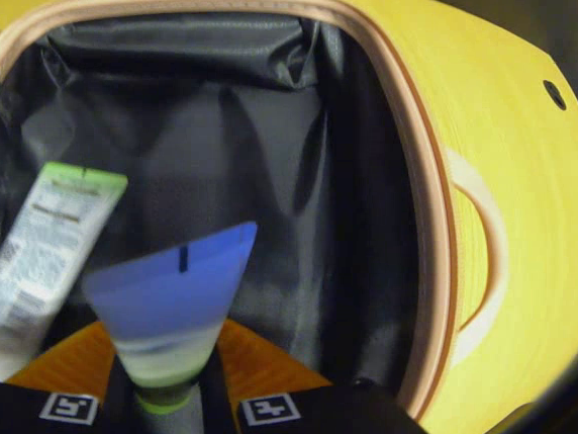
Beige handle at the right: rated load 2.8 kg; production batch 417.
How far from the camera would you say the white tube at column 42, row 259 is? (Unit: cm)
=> 12.5
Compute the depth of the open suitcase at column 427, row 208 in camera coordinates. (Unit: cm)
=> 13.5
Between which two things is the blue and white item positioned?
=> The two orange gripper fingers
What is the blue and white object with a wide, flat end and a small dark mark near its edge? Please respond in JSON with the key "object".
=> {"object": "tube"}
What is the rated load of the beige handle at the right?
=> 2.8 kg
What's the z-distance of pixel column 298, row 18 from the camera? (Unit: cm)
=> 16.0
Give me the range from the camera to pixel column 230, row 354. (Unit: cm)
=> 10.7
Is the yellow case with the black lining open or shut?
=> The yellow case is open.
